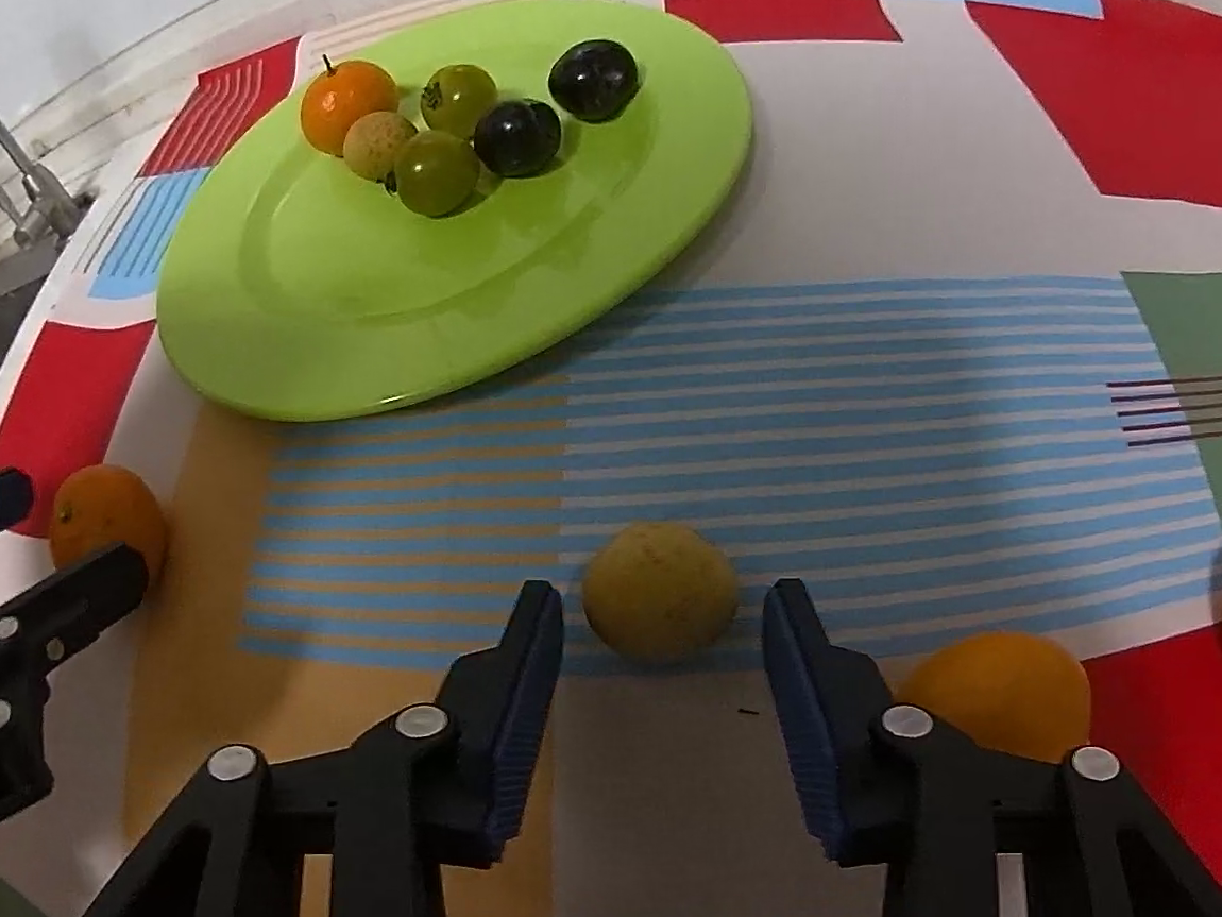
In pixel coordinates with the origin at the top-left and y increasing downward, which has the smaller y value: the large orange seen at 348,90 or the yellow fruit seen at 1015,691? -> the large orange
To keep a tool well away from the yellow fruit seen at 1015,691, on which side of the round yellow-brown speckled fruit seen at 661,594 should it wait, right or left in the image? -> left
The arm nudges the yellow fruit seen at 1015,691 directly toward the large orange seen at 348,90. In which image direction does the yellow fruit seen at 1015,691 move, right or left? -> left
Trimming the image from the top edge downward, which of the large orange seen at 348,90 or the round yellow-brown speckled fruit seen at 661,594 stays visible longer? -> the round yellow-brown speckled fruit
